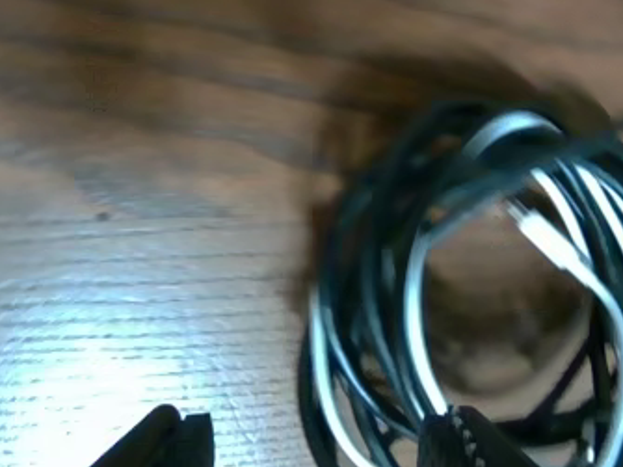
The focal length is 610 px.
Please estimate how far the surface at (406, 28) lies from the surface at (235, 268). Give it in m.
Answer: about 0.078 meters
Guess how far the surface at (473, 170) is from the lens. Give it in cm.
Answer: about 15.0 centimeters
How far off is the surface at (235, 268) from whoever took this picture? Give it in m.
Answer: about 0.162 meters
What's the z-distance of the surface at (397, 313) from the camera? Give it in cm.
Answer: about 14.2 centimeters
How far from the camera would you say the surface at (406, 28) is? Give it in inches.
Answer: about 6.3 inches
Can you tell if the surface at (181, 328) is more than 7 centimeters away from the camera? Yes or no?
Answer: yes
